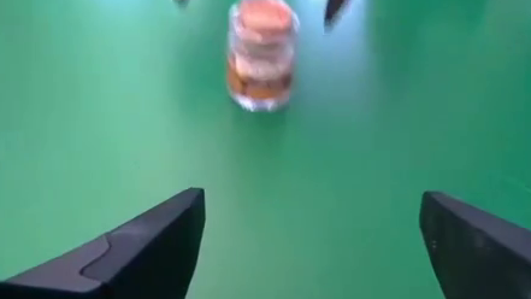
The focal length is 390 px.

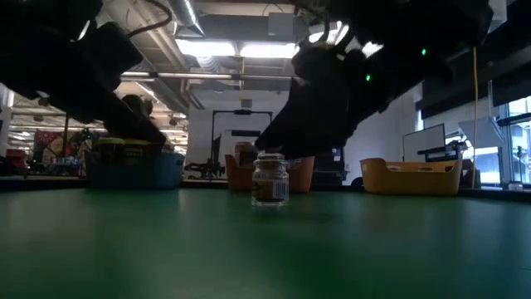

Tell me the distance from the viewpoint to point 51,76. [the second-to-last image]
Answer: ~233 mm
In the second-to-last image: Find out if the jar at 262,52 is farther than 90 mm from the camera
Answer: yes
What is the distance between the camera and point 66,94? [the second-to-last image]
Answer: ~226 mm
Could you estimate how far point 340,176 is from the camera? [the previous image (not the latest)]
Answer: ~209 mm
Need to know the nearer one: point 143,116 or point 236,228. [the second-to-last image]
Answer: point 236,228
